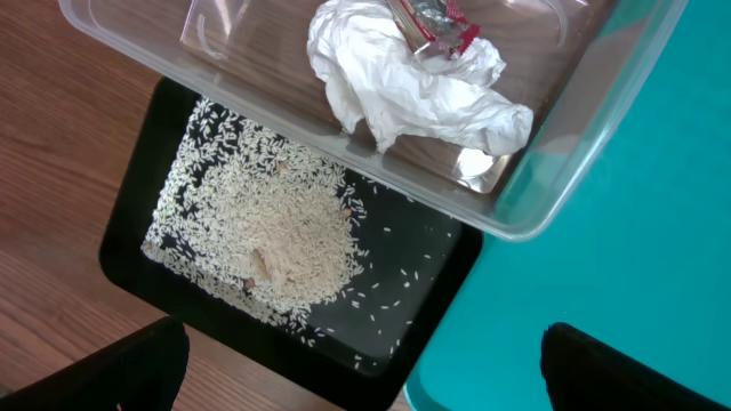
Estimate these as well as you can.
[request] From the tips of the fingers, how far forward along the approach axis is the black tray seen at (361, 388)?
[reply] about 5.8 inches
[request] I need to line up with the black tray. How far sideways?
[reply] 0.2 inches to the left
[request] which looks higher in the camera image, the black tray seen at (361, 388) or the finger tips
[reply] the finger tips
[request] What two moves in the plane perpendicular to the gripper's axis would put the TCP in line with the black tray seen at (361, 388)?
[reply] 0.2 inches to the left, then 8.3 inches down
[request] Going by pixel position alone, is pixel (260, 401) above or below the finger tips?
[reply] below
